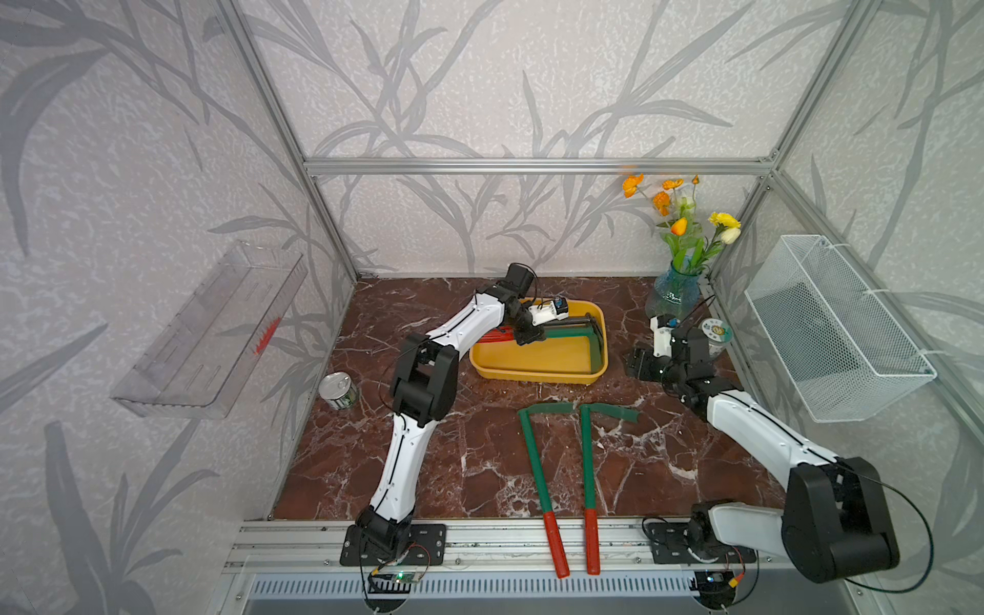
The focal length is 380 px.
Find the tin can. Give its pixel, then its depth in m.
(336, 388), 0.919 m
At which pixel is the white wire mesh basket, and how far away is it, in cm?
(857, 367), 61.0 cm
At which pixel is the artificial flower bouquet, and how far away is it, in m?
(691, 247), 0.965 m
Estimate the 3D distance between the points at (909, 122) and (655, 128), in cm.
45.0
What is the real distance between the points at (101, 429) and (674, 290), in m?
1.148
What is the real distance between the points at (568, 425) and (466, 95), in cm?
80.7
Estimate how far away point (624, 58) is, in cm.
80.1
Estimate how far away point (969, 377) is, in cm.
57.1
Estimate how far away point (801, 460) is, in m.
0.456
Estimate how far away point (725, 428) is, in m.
0.587
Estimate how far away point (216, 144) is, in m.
0.716
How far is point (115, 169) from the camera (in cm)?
53.6
